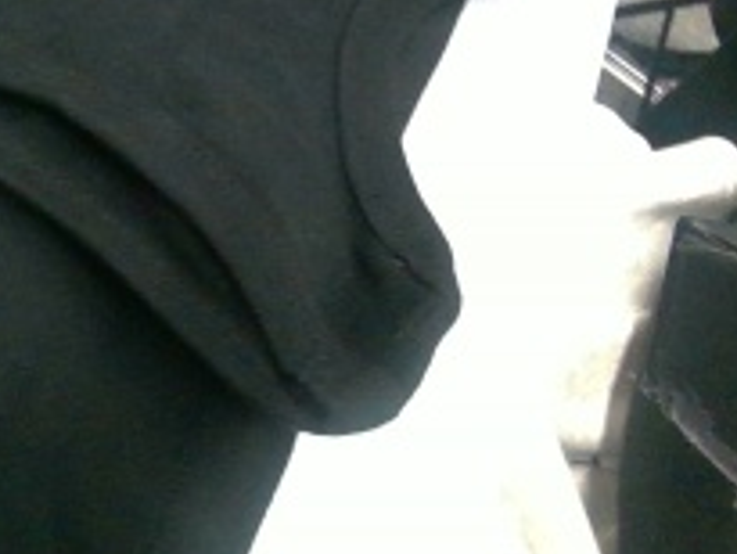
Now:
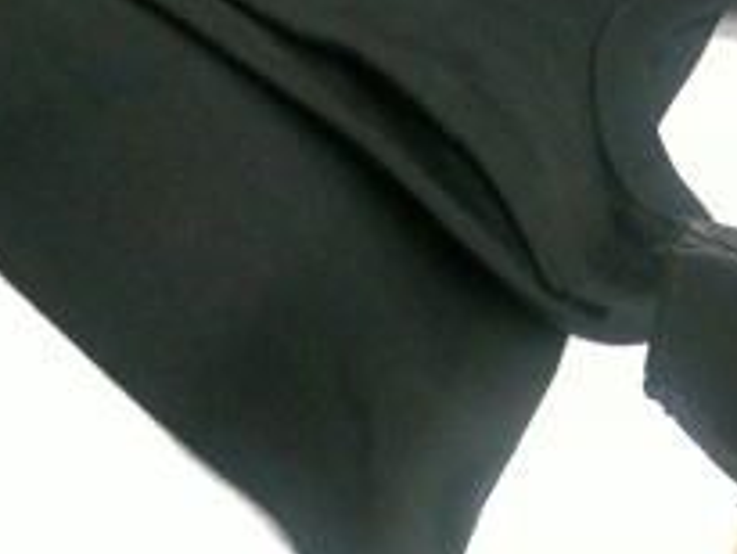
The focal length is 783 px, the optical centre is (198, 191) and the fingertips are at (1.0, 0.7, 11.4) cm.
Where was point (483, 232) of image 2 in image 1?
[208, 305]
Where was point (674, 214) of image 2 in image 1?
[412, 247]
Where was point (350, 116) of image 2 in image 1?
[55, 181]
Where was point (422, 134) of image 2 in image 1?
[138, 194]
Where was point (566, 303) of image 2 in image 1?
[293, 391]
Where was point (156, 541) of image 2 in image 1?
out of view
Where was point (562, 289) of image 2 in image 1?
[292, 368]
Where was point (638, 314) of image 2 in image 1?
[370, 393]
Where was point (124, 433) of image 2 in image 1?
out of view
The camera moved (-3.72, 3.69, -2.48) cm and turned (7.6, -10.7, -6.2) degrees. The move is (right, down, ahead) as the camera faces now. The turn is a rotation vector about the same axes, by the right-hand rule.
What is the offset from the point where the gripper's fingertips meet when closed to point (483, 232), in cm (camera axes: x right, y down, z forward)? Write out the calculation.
Same point in image 1: (208, 305)
Lens distortion: small
Without the rotation = (208, 305) rotated by (-7.6, 10.7, 6.2) degrees = (340, 426)
Disparity in y = 426 - 232 = 194 px
Pixels from centre = 426 - 191 = 235 px
Depth = (focal length * move down - pixels from centre * move ahead) / disparity = (783 * 3.69 - 235 * (-2.48)) / 194 = (2889.27 - (-582.8)) / 194 = 3472.07 / 194 = 17.9 cm
Right of the camera = (x - centre x) * depth / focal length = (483 - 198) * 17.9 / 783 = 6.5 cm
Down from the camera = (y - centre y) * depth / focal length = (232 - 191) * 17.9 / 783 = 0.9 cm
Offset = (right, down, depth) - fingertips = (6.5, 0.9, 17.9) - (1.0, 0.7, 11.4) = (5.5, 0.2, 6.5) cm
If I closed now, would that point be between the fingertips? no
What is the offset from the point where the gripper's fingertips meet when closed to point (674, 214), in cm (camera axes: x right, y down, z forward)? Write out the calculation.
Same point in image 1: (412, 247)
Lens distortion: small
Without the rotation = (412, 247) rotated by (-7.6, 10.7, 6.2) degrees = (572, 395)
Disparity in y = 395 - 214 = 181 px
Pixels from centre = 395 - 191 = 204 px
Depth = (focal length * move down - pixels from centre * move ahead) / disparity = (783 * 3.69 - 204 * (-2.48)) / 181 = (2889.27 - (-505.92)) / 181 = 3395.19 / 181 = 18.8 cm
Right of the camera = (x - centre x) * depth / focal length = (674 - 198) * 18.8 / 783 = 11.4 cm
Down from the camera = (y - centre y) * depth / focal length = (214 - 191) * 18.8 / 783 = 0.6 cm
Offset = (right, down, depth) - fingertips = (11.4, 0.6, 18.8) - (1.0, 0.7, 11.4) = (10.4, -0.1, 7.4) cm
If I closed now, would that point be between the fingertips? no
